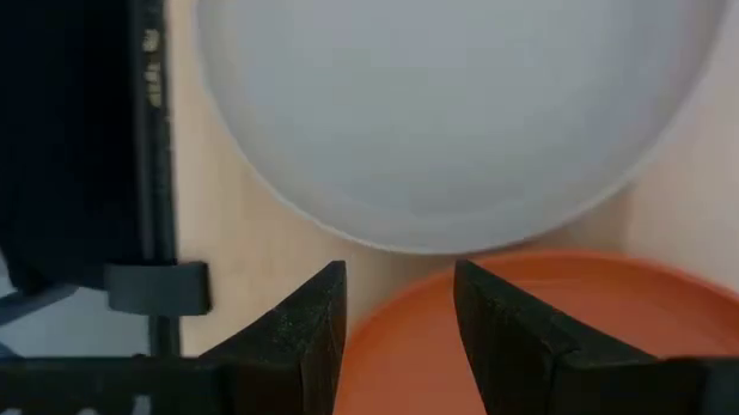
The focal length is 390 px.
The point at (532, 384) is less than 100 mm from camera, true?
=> yes
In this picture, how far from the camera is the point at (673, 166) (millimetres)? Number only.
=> 143
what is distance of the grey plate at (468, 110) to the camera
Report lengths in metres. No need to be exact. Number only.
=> 0.16
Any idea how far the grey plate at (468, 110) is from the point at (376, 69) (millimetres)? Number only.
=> 42
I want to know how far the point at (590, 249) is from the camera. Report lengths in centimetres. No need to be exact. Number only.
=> 15
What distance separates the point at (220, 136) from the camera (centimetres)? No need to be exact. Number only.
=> 19
